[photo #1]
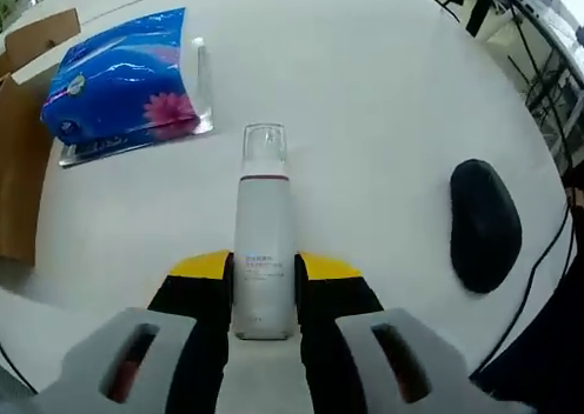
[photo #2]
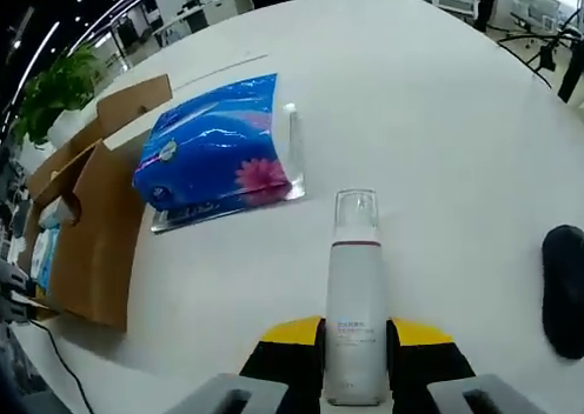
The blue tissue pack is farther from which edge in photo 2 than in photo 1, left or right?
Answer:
Left
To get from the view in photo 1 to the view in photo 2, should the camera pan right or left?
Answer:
Left
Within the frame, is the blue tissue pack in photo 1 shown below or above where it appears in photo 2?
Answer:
Above
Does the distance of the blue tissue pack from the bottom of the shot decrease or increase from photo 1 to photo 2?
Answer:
Decrease
